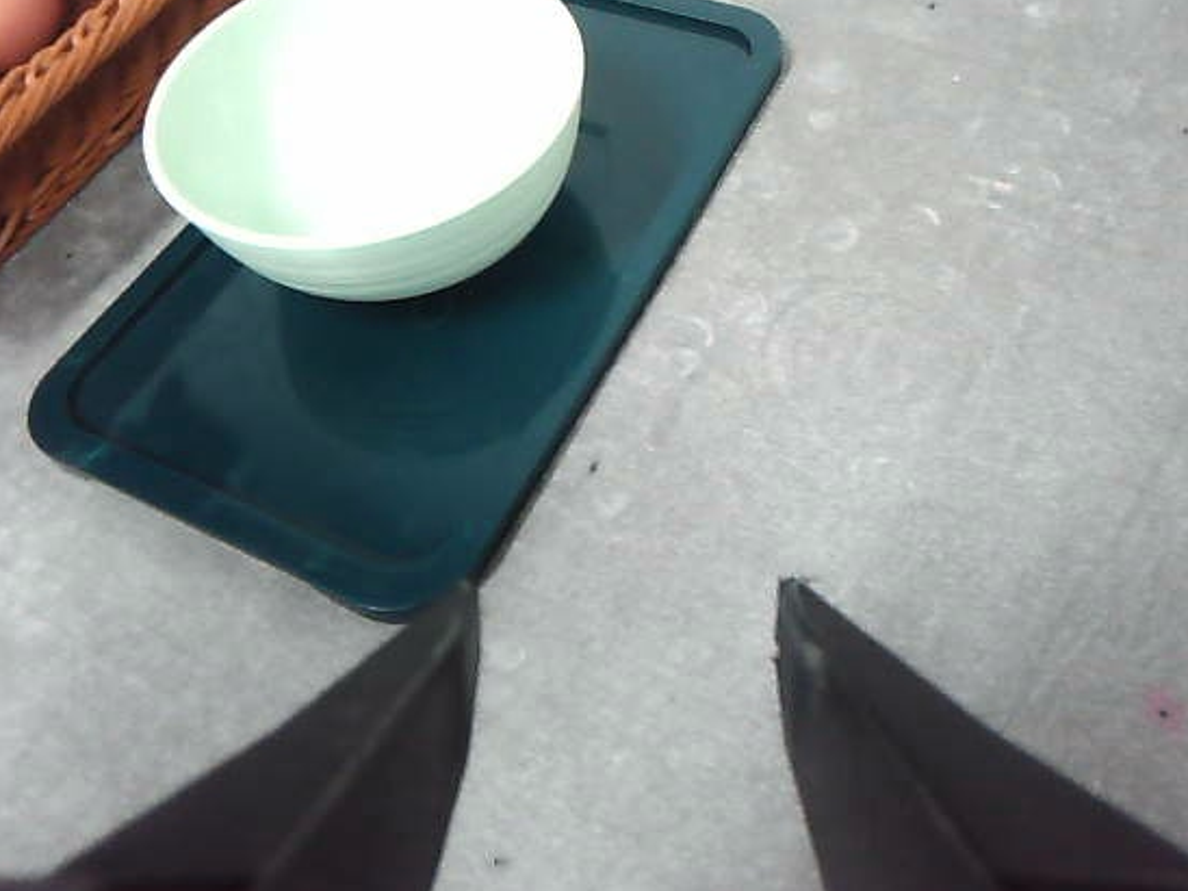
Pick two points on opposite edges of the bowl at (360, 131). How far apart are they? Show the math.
Real size ≈ 12.9 cm
Edge pixels: (144, 125), (575, 125)
Apparent size = 575 - 144 = 431 px
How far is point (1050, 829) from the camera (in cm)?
7.2
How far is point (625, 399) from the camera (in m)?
0.301
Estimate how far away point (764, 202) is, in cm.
34.1
